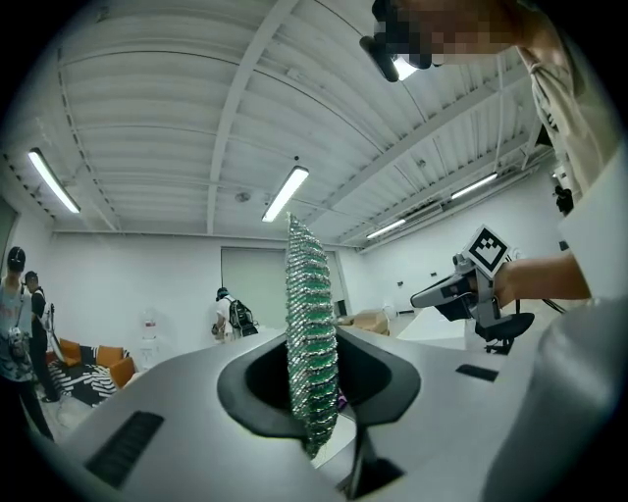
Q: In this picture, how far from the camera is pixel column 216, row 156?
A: 1203 millimetres
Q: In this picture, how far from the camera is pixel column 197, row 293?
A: 2296 millimetres
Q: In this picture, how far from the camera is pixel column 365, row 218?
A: 3634 millimetres
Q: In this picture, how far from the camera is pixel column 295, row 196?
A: 2451 millimetres
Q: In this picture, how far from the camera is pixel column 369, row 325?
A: 2668 millimetres
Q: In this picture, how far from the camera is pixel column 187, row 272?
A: 2301 millimetres
